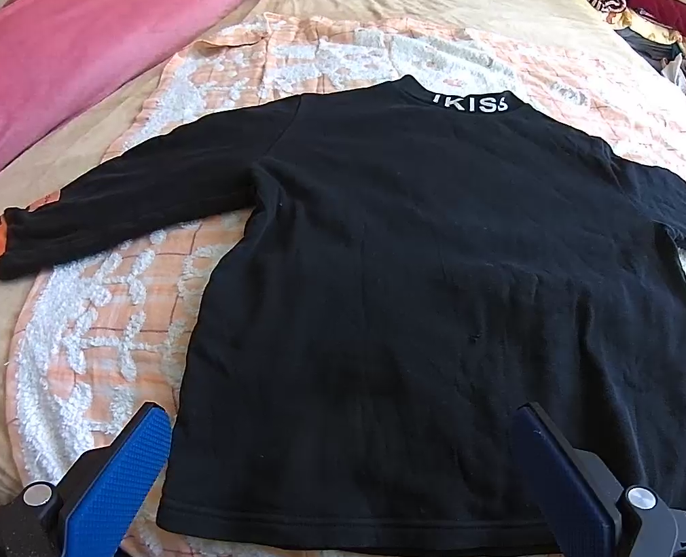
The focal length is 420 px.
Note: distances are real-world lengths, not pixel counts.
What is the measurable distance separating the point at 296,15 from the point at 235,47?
0.593ft

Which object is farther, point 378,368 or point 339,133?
point 339,133

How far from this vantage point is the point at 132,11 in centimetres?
48.8

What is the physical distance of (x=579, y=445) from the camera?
0.225 metres

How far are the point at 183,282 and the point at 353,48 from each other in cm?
44.6

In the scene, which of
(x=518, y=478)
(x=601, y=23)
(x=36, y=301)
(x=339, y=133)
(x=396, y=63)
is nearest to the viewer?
(x=518, y=478)

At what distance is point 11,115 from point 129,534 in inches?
20.12

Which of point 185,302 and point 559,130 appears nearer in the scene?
point 185,302

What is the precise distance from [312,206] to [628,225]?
0.304 meters

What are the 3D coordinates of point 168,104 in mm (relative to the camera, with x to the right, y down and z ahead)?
(-218, -221, 463)

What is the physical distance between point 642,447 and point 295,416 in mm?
240

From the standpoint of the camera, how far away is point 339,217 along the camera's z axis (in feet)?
1.049

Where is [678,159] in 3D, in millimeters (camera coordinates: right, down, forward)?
(489, -178, 446)

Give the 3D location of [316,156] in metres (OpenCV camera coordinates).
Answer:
(-0.024, -0.109, 0.364)

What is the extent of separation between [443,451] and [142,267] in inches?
10.24

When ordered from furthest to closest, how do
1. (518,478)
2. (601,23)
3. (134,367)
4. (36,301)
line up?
(601,23), (36,301), (134,367), (518,478)

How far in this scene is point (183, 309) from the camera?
28.3 centimetres

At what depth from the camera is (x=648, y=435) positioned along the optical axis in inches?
8.78

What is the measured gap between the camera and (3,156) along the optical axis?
0.401 metres

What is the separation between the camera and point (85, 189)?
1.185ft

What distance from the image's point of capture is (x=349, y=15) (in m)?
0.667

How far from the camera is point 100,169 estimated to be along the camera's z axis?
37.8 cm

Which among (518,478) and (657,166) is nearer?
(518,478)
